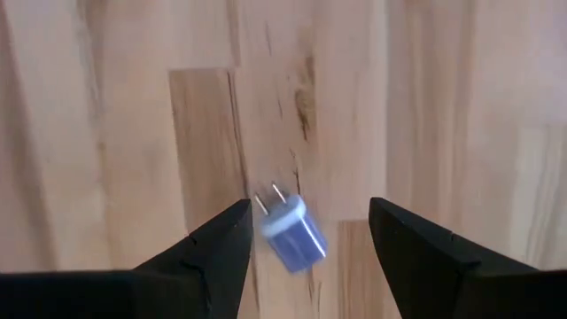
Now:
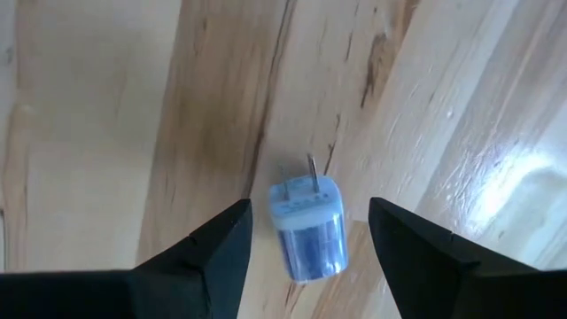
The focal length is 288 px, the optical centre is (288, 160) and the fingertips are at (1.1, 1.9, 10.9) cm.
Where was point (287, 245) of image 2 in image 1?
[276, 247]
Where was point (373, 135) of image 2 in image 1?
[323, 157]
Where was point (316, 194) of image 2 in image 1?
[285, 205]
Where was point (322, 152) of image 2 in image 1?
[291, 178]
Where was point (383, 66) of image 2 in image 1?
[308, 107]
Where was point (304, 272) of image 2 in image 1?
[293, 264]
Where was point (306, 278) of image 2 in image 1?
[296, 269]
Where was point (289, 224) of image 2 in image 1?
[272, 231]
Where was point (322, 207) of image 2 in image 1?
[289, 214]
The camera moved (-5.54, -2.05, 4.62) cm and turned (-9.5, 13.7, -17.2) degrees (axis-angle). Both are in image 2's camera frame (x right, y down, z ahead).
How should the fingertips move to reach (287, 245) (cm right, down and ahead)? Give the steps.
Match in image 1: (276, 247)
Lens distortion: small
Corrected for the turn = (276, 247) rotated by (9.5, -13.7, 17.2) degrees = (189, 182)
Shift in x = 189 − 287 = -98 px
Pixels from centre = 189 − 288 = -99 px
Depth = (focal length × move right − pixels from centre × move ahead) ÷ shift = (288 × (-5.54) − (-99) × 4.62) ÷ (-98) = (-1595.52 − (-457.38)) ÷ (-98) = -1138.14 ÷ (-98) = 11.6 cm
Right of the camera = (x − centre x) × depth ÷ focal length = (287 − 288) × 11.6 ÷ 288 = 0.0 cm
Down from the camera = (y − centre y) × depth ÷ focal length = (245 − 160) × 11.6 ÷ 288 = 3.4 cm
From the fingertips = (right, down, depth) − fingertips = (0.0, 3.4, 11.6) − (1.1, 1.9, 10.9) = (-1.1, 1.5, 0.7) cm
Between the fingers? maybe
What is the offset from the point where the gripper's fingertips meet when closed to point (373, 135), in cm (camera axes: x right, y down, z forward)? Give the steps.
Match in image 1: (323, 157)
Lens distortion: small
Corrected for the turn = (323, 157) rotated by (9.5, -13.7, 17.2) degrees = (261, 110)
Shift in x = 261 − 373 = -112 px
Pixels from centre = 261 − 288 = -27 px
Depth = (focal length × move right − pixels from centre × move ahead) ÷ shift = (288 × (-5.54) − (-27) × 4.62) ÷ (-112) = (-1595.52 − (-124.74)) ÷ (-112) = -1470.78 ÷ (-112) = 13.1 cm
Right of the camera = (x − centre x) × depth ÷ focal length = (373 − 288) × 13.1 ÷ 288 = 3.9 cm
Down from the camera = (y − centre y) × depth ÷ focal length = (135 − 160) × 13.1 ÷ 288 = -1.1 cm
From the fingertips = (right, down, depth) − fingertips = (3.9, -1.1, 13.1) − (1.1, 1.9, 10.9) = (2.8, -3.0, 2.2) cm
Between the fingers? no
